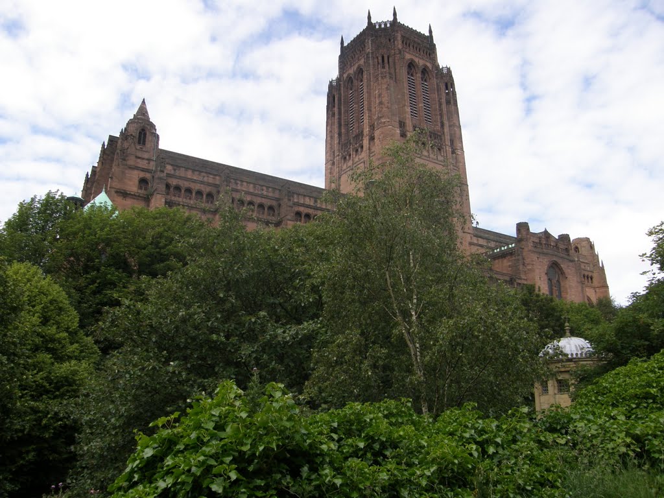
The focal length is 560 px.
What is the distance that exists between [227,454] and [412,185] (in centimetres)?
1302

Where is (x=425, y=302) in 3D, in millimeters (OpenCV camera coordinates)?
(2551, 1457, 15375)

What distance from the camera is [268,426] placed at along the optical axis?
22.7 ft

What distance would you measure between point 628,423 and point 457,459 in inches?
167

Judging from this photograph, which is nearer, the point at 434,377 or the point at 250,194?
the point at 434,377

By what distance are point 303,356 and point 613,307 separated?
171ft

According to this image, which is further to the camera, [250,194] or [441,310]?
[250,194]

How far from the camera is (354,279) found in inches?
623

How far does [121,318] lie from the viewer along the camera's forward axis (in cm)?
1630

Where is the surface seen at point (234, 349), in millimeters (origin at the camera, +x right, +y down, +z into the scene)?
(-2704, 2776, 15648)

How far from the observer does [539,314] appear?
40375mm

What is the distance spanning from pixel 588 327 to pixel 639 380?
23669 mm

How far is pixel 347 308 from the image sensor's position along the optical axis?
1592cm

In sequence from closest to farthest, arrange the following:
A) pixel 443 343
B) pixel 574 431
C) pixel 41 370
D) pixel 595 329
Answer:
pixel 574 431 → pixel 443 343 → pixel 41 370 → pixel 595 329

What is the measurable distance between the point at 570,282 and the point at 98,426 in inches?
2306

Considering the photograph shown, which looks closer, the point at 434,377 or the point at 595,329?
the point at 434,377

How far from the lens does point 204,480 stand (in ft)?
20.4

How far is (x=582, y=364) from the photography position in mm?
24766

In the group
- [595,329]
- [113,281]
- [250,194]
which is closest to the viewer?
[595,329]

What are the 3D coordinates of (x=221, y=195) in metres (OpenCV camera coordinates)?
(-3.91, -1.89, 19.98)

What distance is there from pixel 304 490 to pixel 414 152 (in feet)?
46.1

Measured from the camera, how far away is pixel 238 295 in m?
17.6

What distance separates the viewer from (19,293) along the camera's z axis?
16.9m
